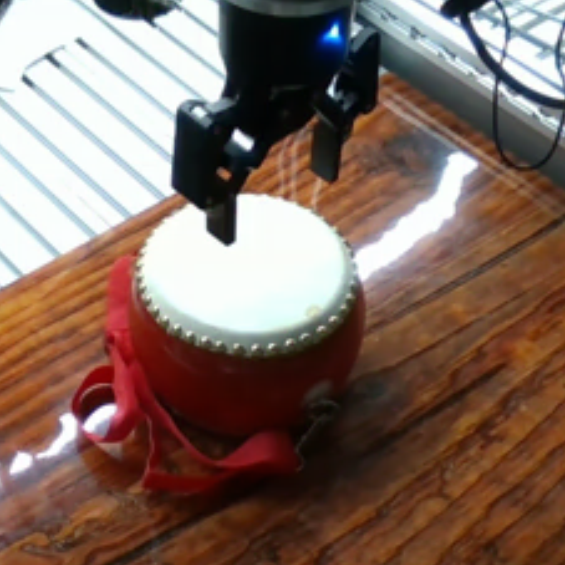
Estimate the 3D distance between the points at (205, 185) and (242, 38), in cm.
8.5
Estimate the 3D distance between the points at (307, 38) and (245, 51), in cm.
3.5
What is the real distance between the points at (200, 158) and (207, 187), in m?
0.022
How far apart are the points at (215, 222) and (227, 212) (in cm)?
1.0
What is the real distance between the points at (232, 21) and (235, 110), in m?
0.051
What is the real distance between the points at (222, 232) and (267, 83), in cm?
10.2
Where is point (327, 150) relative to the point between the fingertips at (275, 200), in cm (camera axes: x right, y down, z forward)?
3.4, -3.2, 0.0
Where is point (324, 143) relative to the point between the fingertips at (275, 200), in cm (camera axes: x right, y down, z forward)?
3.2, -3.6, -0.2
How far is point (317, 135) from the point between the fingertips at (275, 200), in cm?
5.0
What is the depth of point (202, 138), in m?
0.639
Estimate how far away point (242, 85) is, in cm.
64.0
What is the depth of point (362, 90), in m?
0.714
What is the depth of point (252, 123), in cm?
66.0
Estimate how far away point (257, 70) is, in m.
0.628
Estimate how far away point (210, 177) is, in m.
0.661
